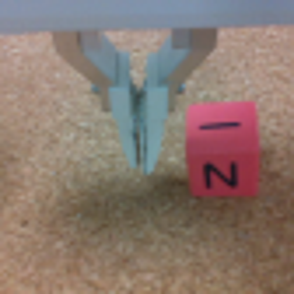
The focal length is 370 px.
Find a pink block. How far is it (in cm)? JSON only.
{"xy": [222, 148], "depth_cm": 17.4}
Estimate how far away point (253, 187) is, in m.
0.186
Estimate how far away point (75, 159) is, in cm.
23.0
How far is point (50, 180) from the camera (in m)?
0.222
